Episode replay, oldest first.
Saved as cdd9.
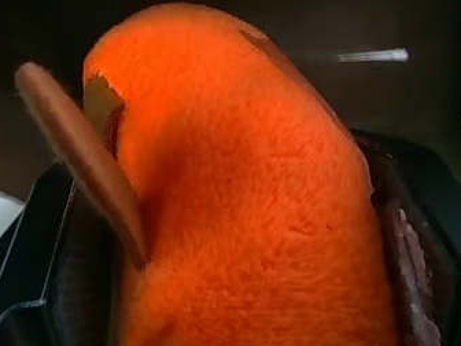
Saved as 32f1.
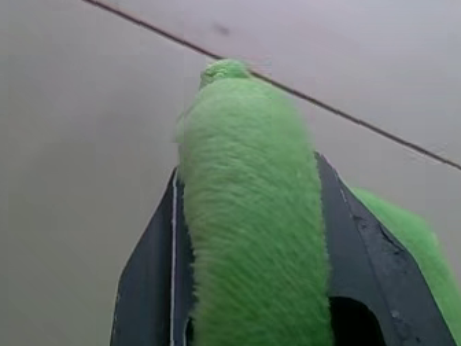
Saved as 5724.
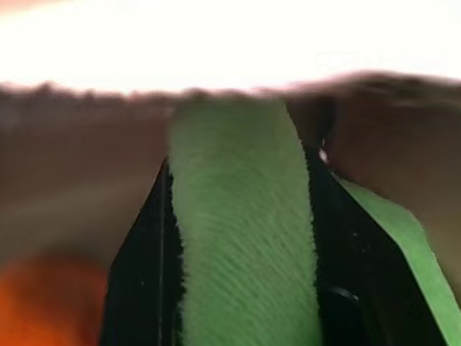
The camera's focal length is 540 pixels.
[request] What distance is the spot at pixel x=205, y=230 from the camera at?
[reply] Roughly 6.7 cm
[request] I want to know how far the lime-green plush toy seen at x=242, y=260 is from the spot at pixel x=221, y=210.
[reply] Roughly 0.6 cm
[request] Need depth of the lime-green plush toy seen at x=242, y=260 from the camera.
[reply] Roughly 6.8 cm
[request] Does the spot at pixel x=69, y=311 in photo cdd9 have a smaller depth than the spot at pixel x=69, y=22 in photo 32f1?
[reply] Yes
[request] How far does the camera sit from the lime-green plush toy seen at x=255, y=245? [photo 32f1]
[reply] Roughly 6.5 cm
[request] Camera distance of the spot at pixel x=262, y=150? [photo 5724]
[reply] Roughly 7.2 cm
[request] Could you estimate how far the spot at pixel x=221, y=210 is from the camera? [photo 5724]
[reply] Roughly 6.8 cm
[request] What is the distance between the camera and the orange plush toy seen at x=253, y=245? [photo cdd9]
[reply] Roughly 6.5 cm
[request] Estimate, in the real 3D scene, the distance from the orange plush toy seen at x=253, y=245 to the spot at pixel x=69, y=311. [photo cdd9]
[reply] Roughly 2.3 cm
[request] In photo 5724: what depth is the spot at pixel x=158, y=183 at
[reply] Roughly 7.2 cm
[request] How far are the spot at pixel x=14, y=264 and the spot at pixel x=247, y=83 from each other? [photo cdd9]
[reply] Roughly 3.9 cm
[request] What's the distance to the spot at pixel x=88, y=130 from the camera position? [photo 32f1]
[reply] Roughly 15.9 cm
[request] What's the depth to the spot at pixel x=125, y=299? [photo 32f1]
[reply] Roughly 6.3 cm
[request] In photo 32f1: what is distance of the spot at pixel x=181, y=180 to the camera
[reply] Roughly 7.6 cm
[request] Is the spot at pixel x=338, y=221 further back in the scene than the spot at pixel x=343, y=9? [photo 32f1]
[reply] No
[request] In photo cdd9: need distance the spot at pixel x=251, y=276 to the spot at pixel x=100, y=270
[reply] Roughly 2.2 cm
